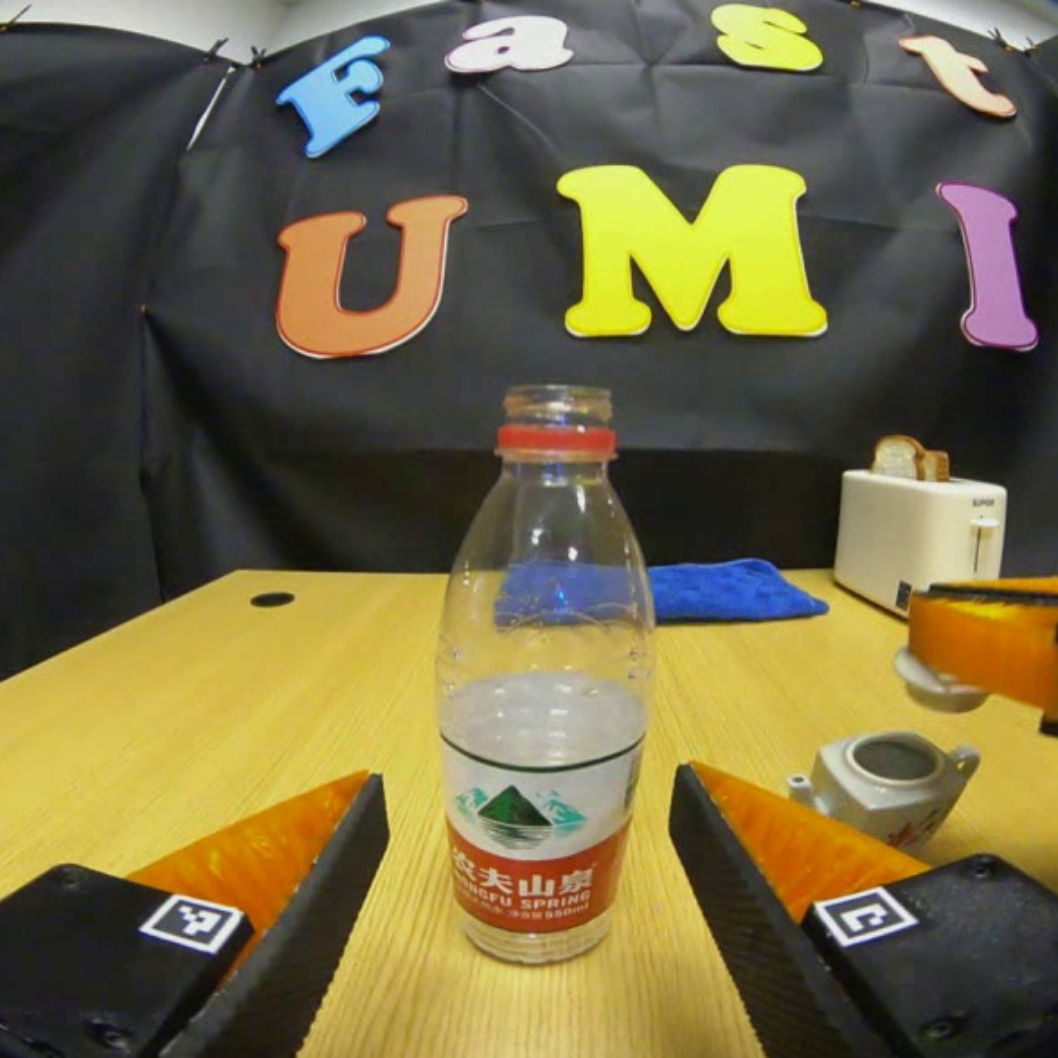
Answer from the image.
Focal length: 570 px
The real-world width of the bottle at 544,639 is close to 5.4 cm.
